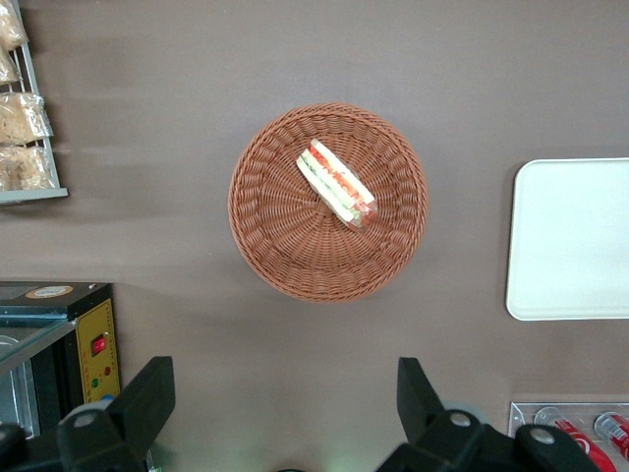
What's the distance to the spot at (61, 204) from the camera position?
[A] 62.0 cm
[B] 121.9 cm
A

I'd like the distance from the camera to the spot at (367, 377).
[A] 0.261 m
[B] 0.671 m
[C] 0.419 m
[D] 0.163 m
B

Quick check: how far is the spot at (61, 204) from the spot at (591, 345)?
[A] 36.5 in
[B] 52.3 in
A

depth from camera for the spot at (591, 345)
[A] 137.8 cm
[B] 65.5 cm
B

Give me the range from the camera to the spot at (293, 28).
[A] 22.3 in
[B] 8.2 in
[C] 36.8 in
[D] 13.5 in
A

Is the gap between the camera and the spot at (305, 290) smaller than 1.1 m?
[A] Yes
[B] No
A

